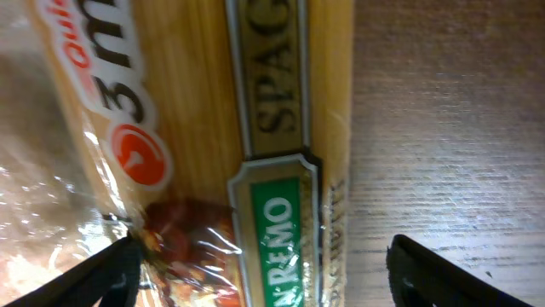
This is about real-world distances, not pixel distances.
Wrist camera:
Prompt: How far is point (x=186, y=284) to point (x=207, y=152)?
Response: 48 mm

Prompt: How far is point (x=149, y=202) to point (x=49, y=27)?
Response: 47 mm

Prompt: How far is point (x=192, y=147) to point (x=280, y=272)?
Response: 47 mm

Prompt: Estimate the distance from the camera to point (x=280, y=272).
Response: 86 mm

